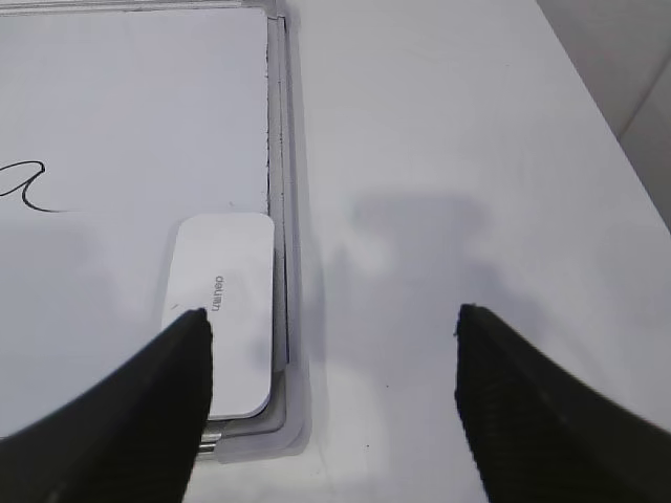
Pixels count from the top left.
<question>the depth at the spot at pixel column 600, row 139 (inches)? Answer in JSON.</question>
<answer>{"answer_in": 16.9}</answer>
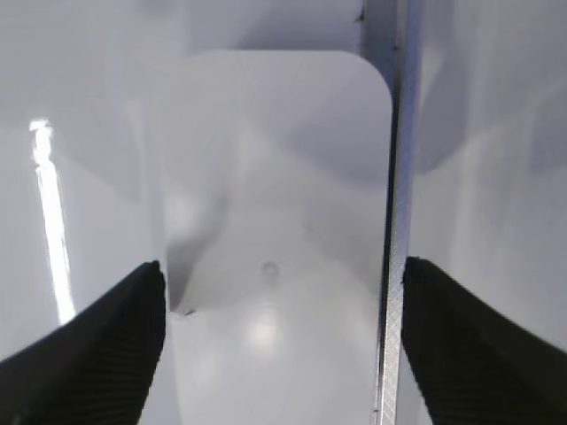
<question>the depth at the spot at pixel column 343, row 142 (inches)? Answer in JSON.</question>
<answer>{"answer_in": 4.7}</answer>
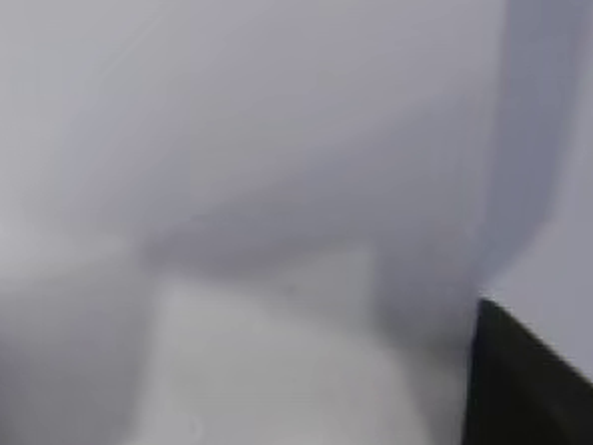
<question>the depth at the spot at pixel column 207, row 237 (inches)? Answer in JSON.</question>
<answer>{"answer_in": 4.1}</answer>
